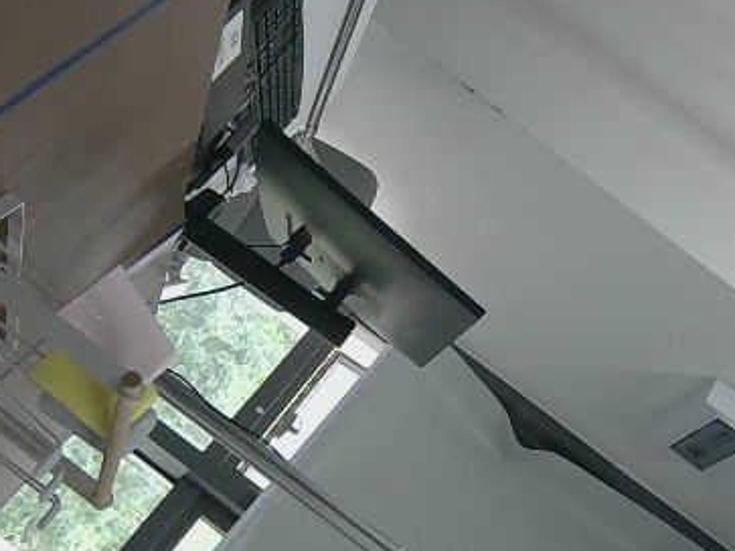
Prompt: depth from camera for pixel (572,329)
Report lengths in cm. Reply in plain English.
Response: Measured from the camera, pixel (572,329) is 274.8 centimetres away.

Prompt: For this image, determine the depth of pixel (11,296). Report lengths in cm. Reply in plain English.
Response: In camera coordinates, pixel (11,296) has a depth of 65.5 centimetres.

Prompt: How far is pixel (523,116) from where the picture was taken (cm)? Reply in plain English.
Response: Relative to the camera, pixel (523,116) sits at a depth of 238.6 centimetres.

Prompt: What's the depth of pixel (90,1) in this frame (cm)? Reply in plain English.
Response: Pixel (90,1) is at a depth of 63.3 centimetres.

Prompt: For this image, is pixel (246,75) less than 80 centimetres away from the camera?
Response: no

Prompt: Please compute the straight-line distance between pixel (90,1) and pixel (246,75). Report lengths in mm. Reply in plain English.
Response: The distance separating pixel (90,1) and pixel (246,75) is roughly 548 millimetres.

